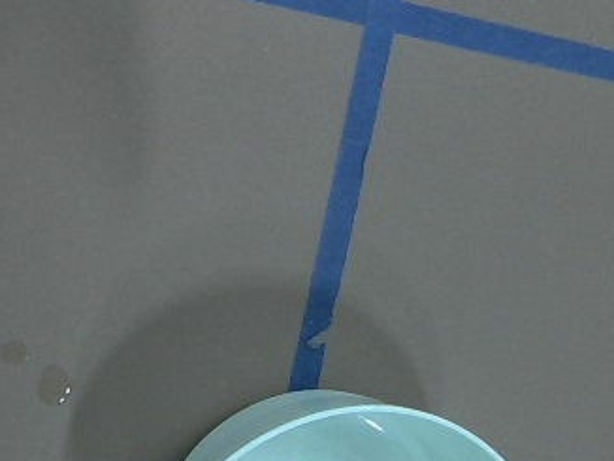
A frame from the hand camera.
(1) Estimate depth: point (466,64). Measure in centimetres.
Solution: Roughly 28.1 centimetres.
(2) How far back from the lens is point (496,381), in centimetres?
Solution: Around 30.4 centimetres.
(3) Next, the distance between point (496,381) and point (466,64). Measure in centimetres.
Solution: Looks like 10.6 centimetres.
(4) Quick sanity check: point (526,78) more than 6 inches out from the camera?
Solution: yes
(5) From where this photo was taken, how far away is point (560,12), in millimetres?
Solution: Maybe 288 millimetres.
